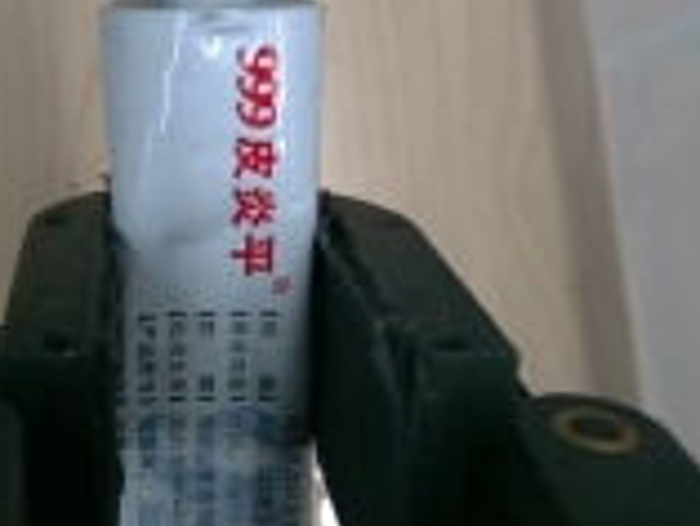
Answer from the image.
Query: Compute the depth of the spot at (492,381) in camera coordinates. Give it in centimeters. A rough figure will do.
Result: Approximately 8 cm.
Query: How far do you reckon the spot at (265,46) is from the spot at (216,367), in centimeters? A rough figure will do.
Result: Approximately 3 cm.
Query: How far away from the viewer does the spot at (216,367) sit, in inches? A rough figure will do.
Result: Approximately 4 in.
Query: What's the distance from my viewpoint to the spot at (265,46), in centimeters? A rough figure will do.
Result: Approximately 9 cm.
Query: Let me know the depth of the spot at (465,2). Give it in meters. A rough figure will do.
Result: Approximately 0.24 m.
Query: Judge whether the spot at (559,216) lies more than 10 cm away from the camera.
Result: Yes.
